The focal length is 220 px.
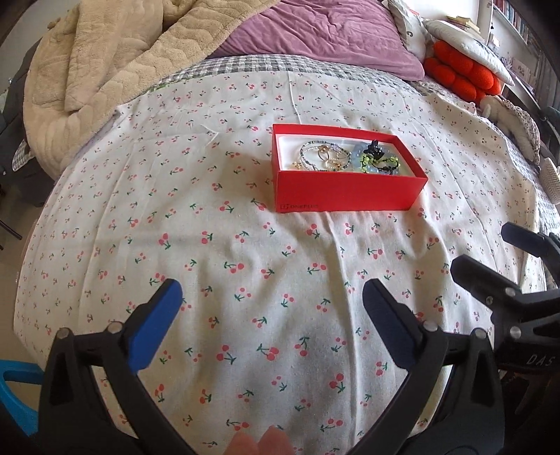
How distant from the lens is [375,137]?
25.2 cm

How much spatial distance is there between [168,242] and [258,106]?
29.4 centimetres

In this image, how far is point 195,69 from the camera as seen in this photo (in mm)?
417

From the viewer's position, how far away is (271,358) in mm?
147

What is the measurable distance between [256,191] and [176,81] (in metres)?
0.37

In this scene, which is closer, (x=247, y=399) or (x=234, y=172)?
(x=247, y=399)

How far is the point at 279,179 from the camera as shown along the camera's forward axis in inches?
7.72

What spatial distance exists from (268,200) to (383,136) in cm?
18.2

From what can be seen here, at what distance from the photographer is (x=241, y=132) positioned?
11.87 inches

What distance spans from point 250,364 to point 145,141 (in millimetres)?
360

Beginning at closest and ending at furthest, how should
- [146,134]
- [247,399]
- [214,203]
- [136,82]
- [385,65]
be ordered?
[247,399] < [214,203] < [146,134] < [136,82] < [385,65]

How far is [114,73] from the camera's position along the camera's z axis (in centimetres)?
41.4

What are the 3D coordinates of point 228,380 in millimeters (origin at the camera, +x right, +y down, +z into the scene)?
(-34, 127, 134)

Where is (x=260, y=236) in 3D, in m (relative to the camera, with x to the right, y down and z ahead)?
(-0.009, 0.015, 0.211)

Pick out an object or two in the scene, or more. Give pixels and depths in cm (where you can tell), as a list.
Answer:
- cherry-print sheet (266, 252): 20.5 cm
- red box (345, 198): 21.8 cm
- orange cushion (462, 75)

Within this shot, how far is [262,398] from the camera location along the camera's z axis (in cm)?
12.8

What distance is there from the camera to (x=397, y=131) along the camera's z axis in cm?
31.9

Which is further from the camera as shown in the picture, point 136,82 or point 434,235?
point 136,82
